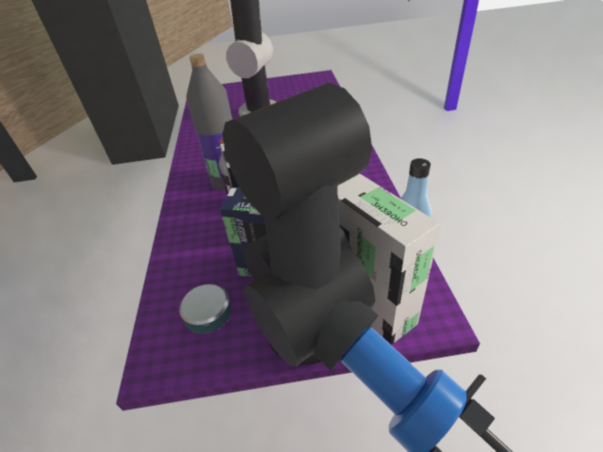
**At what distance from the camera does the box seen at x=389, y=251 appear?**
The depth is 0.483 m.

**Figure out whether the bottle seen at x=208, y=115 or the can seen at x=205, y=309 is nearer the camera.**
The can is the nearer one.

**Of pixel x=70, y=292 and pixel x=397, y=319, which one is farther from the camera?**
The farther one is pixel x=70, y=292.

**Give me the difference in range between pixel x=512, y=234 and pixel x=390, y=290, the first being farther.**
Estimated 1.372 m.

**hey which is further back, pixel x=247, y=4 or pixel x=216, y=318**
Pixel x=247, y=4 is further away.

**Where along the depth axis is pixel x=217, y=183, counting from the camera?**
Pixel x=217, y=183 sits about 0.939 m away.

**How far is the can seen at x=205, y=309 away from pixel x=217, y=183?**
~0.393 m

